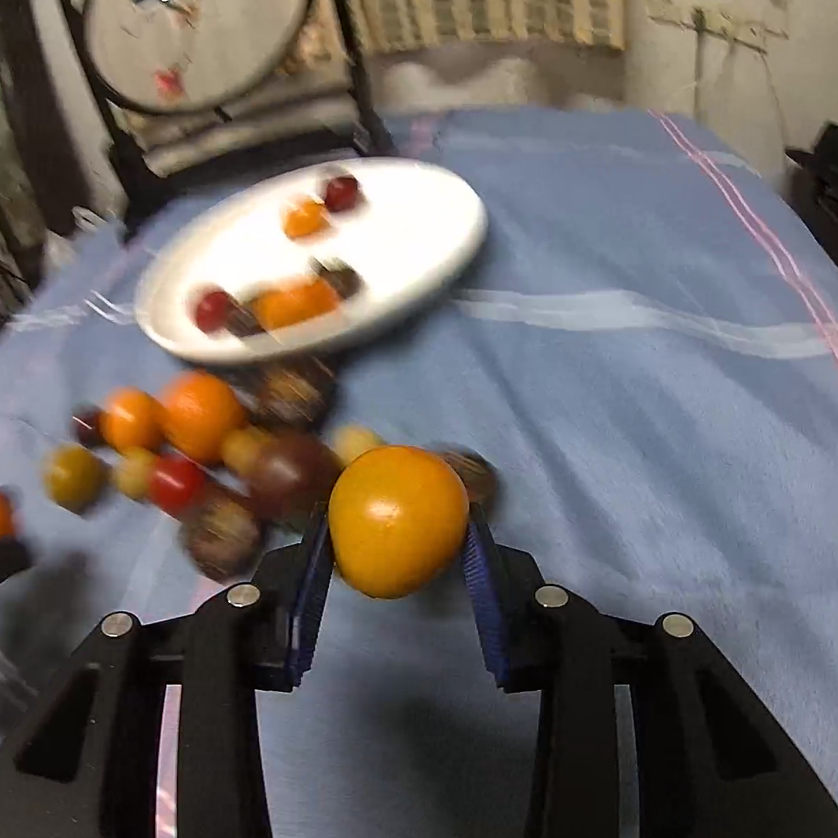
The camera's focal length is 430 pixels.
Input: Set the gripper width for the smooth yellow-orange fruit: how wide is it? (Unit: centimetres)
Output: 3.5 cm
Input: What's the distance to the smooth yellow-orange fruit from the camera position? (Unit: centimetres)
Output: 9.8 cm
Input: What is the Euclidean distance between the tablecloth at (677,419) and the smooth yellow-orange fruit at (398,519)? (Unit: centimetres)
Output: 15.2 cm
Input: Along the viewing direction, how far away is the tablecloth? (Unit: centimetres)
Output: 17.3 cm
